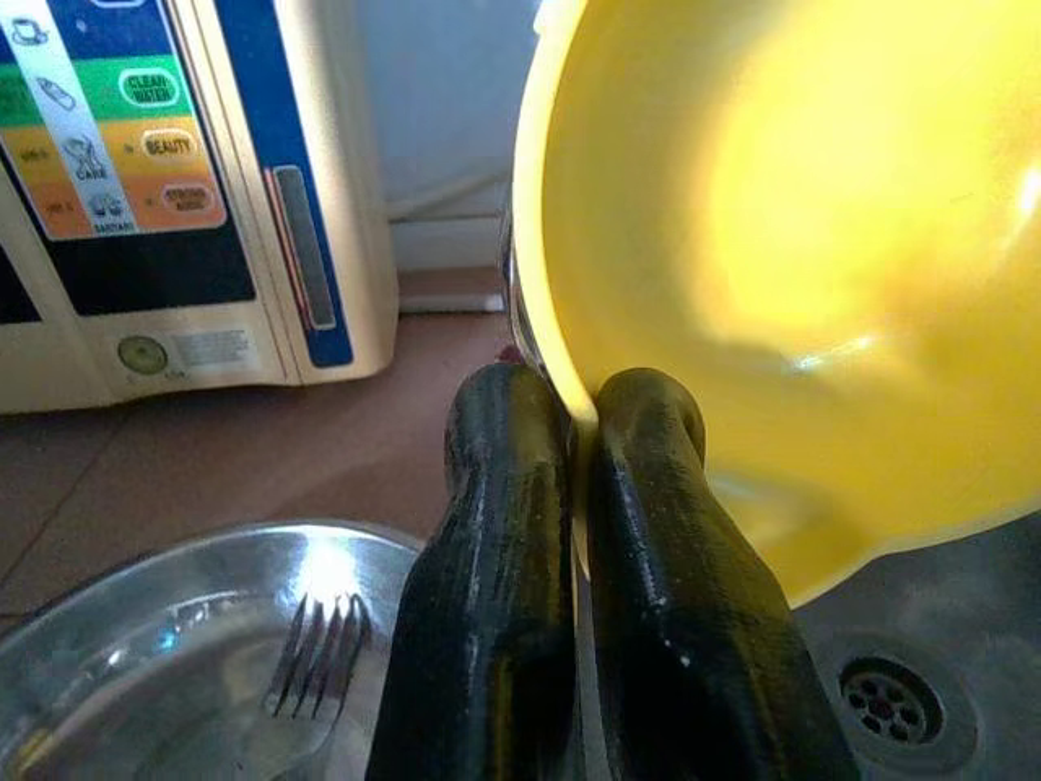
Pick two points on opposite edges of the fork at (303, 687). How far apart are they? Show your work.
True size ≈ 2.4 cm
Opposite edges: (273, 676), (344, 702)
Size in pixels = √((344 − 273)² + (702 − 676)²) = 76 px
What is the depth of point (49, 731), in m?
0.176
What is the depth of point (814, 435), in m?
0.136
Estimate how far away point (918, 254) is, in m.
0.137
